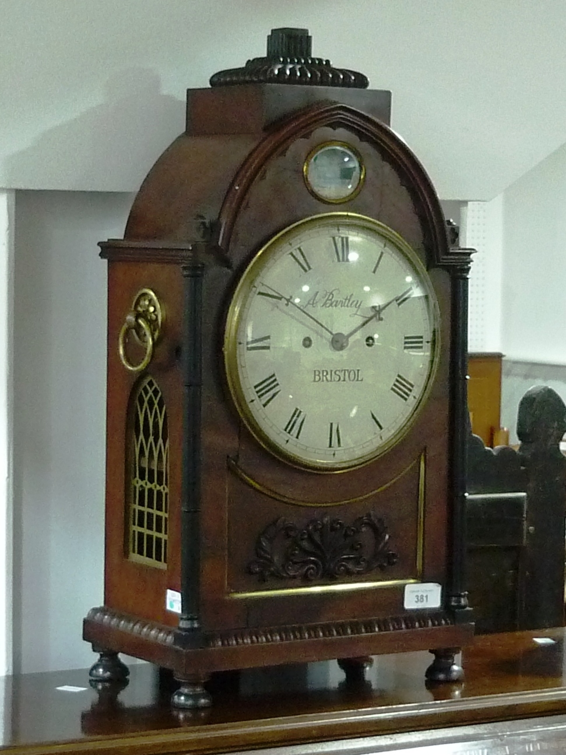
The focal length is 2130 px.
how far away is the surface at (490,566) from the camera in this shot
2.03 m

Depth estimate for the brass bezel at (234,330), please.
1.65 m

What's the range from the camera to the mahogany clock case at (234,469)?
1.67 m

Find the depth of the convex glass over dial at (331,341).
1.69 m

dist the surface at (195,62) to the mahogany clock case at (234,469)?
0.38 m

